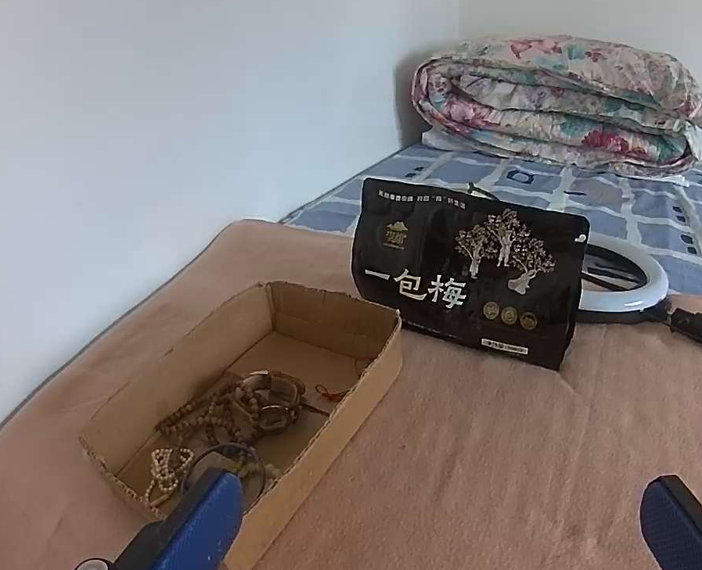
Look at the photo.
greater camera distance (point <532, 198>, point <685, 5>):
point <685, 5>
further back: point <170, 44> or point <45, 168>:
point <170, 44>
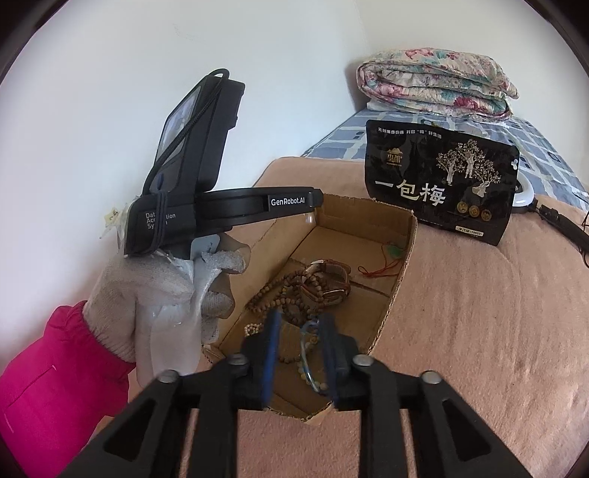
greater camera distance (point <447, 260>, point <261, 124>):
point <261, 124>
further back: point <260, 339> or point <137, 314>:
point <137, 314>
